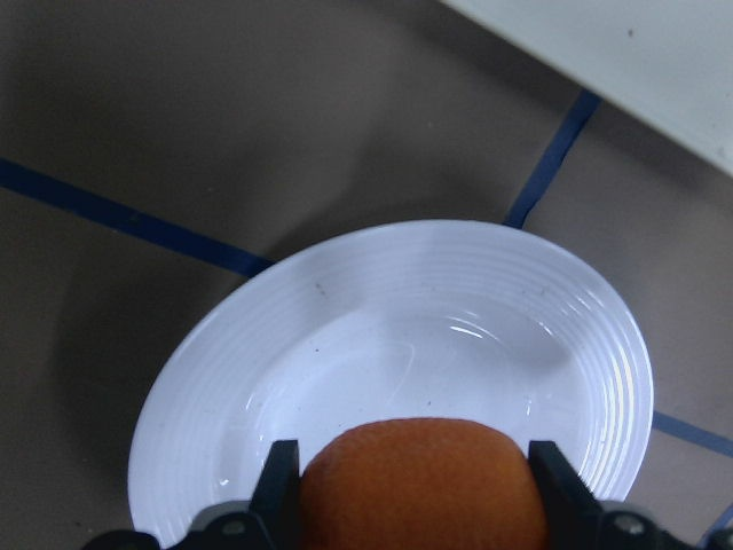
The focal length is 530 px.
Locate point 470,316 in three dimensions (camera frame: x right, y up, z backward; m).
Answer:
(0.040, -0.016, -0.212)

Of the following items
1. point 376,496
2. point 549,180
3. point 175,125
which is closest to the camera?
point 376,496

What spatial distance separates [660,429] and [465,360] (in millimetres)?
138

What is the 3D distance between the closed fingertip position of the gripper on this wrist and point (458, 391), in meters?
0.09

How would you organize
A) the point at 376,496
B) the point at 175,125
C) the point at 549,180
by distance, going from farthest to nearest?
1. the point at 549,180
2. the point at 175,125
3. the point at 376,496

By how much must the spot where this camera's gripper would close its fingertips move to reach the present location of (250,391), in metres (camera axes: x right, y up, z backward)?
(-0.057, 0.015, -0.036)

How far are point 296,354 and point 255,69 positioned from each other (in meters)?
0.10

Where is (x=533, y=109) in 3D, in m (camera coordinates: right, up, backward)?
(0.064, 0.065, -0.207)

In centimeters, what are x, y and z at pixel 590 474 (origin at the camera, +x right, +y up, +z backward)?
(10.3, -9.2, -24.6)

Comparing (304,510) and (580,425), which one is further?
(580,425)

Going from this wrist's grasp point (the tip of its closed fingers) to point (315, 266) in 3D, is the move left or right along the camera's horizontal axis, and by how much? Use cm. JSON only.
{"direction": "left", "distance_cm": 3.0}

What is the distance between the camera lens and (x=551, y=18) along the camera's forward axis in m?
0.19

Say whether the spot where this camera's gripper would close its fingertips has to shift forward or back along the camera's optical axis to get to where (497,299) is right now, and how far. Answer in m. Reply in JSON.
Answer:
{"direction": "forward", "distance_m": 0.043}

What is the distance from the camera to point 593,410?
0.763ft

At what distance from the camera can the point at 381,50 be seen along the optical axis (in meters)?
0.19

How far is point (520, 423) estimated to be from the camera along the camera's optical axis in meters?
0.25

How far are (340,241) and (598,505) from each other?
10.2cm

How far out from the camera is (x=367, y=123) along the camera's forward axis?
196 mm

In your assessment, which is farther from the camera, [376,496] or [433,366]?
[433,366]

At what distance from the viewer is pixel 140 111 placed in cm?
18.0

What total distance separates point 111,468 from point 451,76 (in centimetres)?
21.2

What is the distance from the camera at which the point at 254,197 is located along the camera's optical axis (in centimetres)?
19.8

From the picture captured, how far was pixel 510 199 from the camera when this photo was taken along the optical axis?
21.9 centimetres

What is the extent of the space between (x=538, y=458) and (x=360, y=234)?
0.08 meters

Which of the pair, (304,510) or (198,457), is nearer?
(304,510)

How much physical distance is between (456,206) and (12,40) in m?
0.16

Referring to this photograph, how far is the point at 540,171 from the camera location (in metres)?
0.22
